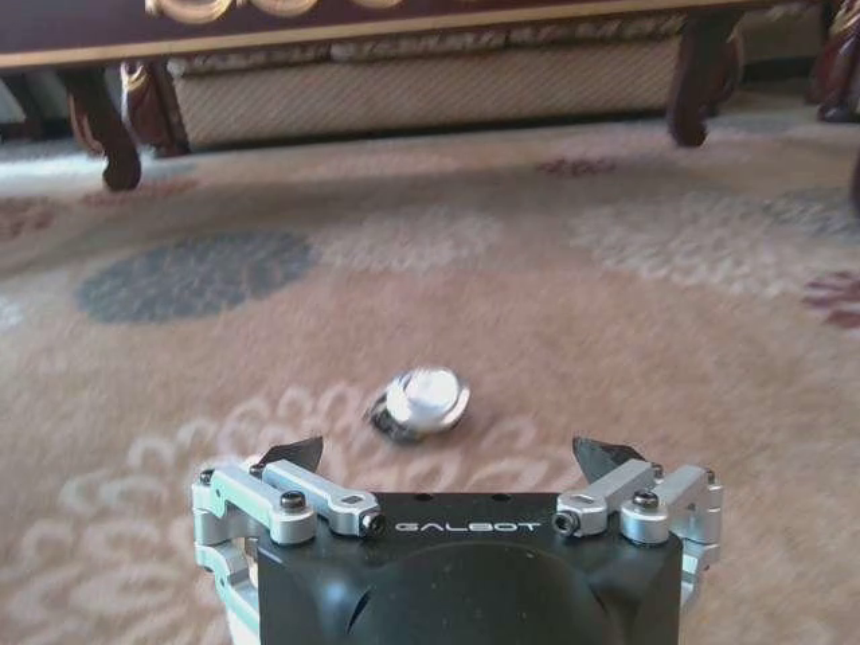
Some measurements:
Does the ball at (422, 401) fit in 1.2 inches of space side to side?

no

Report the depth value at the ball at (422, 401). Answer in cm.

around 42.4 centimeters

